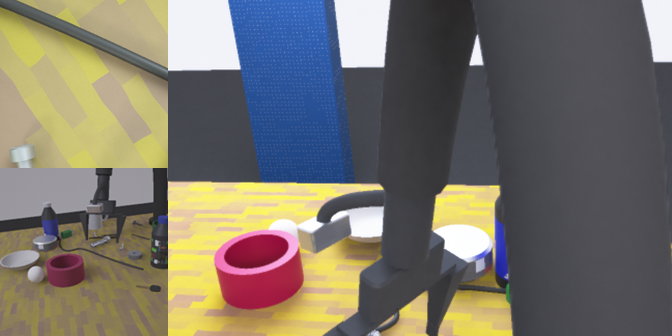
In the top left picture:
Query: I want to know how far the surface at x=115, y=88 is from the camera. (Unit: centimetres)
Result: It's 13.3 centimetres away.
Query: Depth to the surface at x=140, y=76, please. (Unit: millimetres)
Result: Looks like 130 millimetres.
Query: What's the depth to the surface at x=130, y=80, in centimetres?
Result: 13.1 centimetres.
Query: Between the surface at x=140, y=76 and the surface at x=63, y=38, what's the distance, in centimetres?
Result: Somewhere around 4.7 centimetres.
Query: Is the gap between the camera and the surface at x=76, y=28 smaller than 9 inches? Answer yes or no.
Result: Yes.
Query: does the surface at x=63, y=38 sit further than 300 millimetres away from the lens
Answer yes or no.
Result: No.
